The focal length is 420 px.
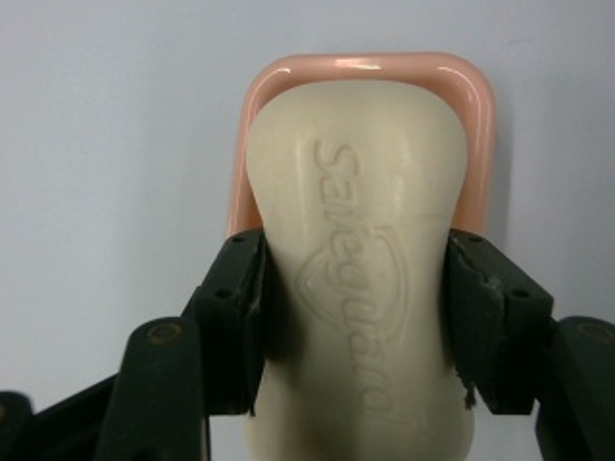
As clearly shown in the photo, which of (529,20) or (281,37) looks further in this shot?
(281,37)

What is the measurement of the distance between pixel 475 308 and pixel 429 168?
0.094ft

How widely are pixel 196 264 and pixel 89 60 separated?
5.09 inches

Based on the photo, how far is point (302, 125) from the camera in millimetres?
84

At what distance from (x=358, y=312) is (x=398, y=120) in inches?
1.53

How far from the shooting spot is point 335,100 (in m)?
0.085

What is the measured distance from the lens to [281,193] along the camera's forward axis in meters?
0.086

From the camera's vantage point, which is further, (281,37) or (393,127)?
(281,37)

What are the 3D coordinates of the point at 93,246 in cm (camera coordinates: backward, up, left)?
(-22.3, -0.9, 11.3)

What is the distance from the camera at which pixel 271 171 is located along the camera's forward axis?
0.287 ft

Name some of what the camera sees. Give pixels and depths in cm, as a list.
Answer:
- pink soap dish [368, 66]: 14.0 cm

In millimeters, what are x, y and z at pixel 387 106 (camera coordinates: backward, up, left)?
(-83, 25, -16)

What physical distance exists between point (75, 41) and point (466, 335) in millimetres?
251

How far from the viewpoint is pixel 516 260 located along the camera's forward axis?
0.151 m

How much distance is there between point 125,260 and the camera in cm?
21.5

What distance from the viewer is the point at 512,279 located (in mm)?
74

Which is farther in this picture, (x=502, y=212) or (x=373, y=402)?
(x=502, y=212)

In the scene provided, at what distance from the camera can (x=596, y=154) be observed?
14.4 cm
